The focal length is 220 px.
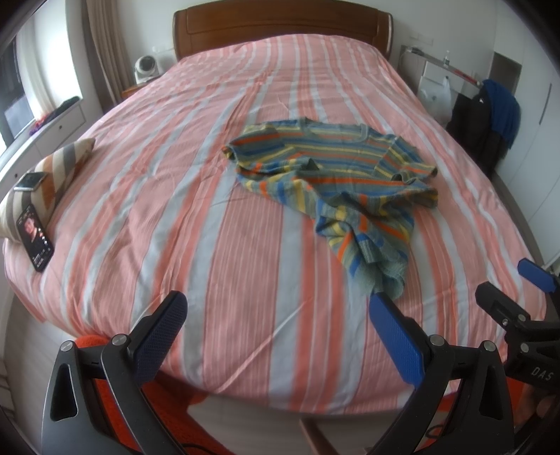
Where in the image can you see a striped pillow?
(53, 173)

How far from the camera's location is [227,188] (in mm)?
342

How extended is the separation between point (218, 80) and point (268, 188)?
825 mm

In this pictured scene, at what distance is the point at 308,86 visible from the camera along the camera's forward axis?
72.3 centimetres

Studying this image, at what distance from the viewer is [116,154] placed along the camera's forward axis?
0.440m

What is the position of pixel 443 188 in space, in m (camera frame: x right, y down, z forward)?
(0.352, -0.085, 0.367)

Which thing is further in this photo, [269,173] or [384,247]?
[269,173]

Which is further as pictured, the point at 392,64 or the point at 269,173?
the point at 392,64

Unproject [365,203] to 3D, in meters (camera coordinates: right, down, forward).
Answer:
(0.117, -0.033, 0.280)

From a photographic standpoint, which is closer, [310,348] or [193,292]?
[310,348]

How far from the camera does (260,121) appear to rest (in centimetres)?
50.4

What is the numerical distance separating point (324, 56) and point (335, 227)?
137.5cm

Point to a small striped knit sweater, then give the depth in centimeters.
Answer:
(335, 173), 35.1 centimeters

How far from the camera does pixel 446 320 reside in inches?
8.32

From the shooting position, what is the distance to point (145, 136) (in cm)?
47.9

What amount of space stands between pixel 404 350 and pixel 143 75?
2375 mm

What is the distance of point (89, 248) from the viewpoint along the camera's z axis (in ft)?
0.861

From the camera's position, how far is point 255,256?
10.57 inches

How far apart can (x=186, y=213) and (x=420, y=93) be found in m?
1.722

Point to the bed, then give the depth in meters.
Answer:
[155,208], 0.318 meters
